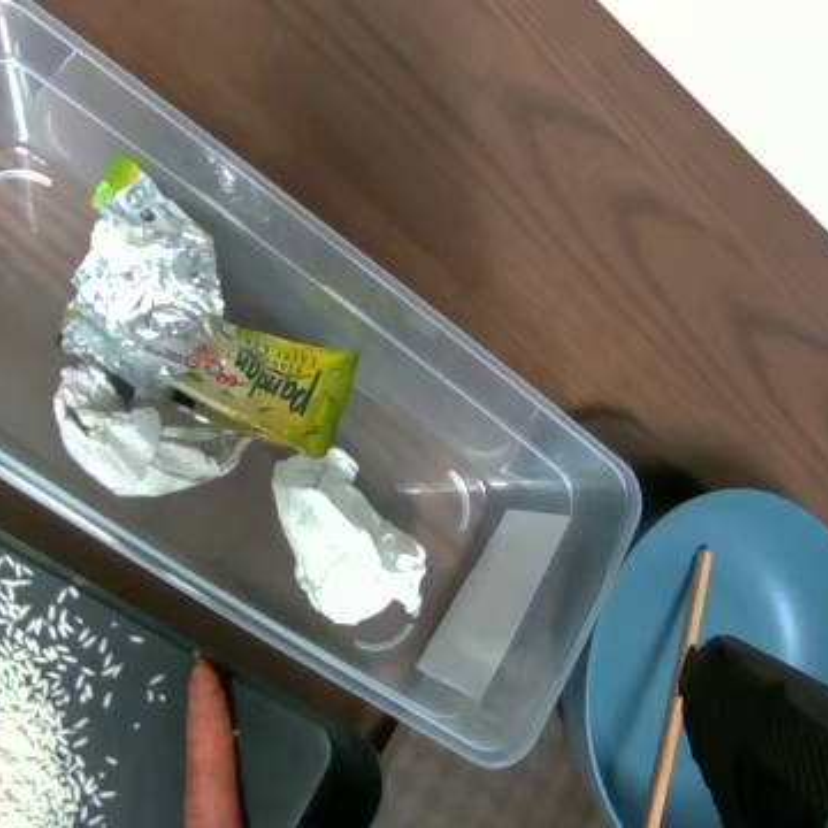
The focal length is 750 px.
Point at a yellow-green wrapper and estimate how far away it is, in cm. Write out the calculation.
Location: (270, 380)
Endpoints: (192, 354), (343, 408)
Span in the image = √((343 − 192)² + (408 − 354)²) = 160 px
True span ≈ 6.8 cm
Distance from the camera = focal length × true span ÷ span in the image = 750 × 6.8 ÷ 160 = 31.9 cm
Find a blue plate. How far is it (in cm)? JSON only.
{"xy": [787, 589], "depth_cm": 43.1}
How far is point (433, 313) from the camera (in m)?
0.287
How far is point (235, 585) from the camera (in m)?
0.344
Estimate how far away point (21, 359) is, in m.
0.326
